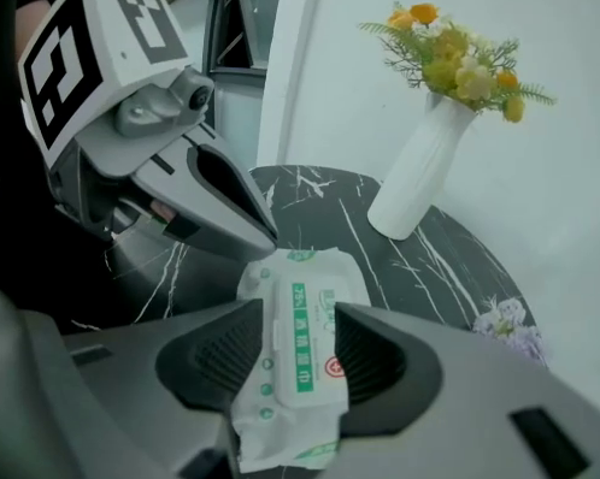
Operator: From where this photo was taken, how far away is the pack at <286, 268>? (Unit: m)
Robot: 0.175m
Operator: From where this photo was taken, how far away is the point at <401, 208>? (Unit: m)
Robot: 0.266m
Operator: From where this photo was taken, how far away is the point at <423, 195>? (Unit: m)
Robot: 0.240m
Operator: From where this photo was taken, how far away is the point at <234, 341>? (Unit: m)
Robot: 0.076m
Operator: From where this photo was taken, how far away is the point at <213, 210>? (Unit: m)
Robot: 0.099m
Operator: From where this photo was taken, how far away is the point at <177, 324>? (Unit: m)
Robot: 0.062m
